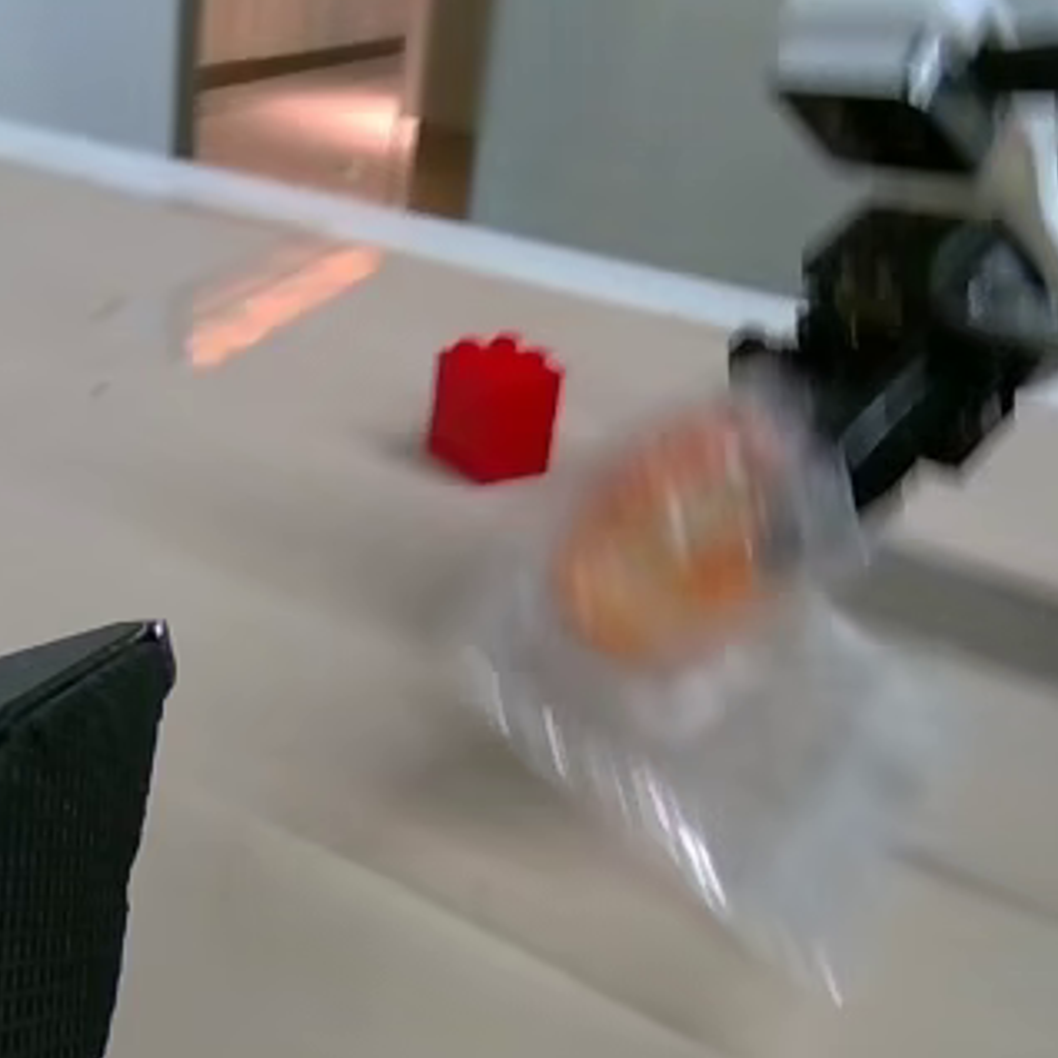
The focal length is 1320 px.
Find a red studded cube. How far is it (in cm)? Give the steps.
Location: (494, 407)
Edges: (484, 484), (505, 336)
Span in pixels = √((505 − 484)² + (484 − 336)²) = 149 px
Real span ≈ 4.9 cm
Depth = focal length × real span ÷ span in pixels = 1320 × 4.9 ÷ 149 = 43.4 cm
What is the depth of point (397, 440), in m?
0.461
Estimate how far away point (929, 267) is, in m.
0.286
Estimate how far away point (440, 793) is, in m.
0.285
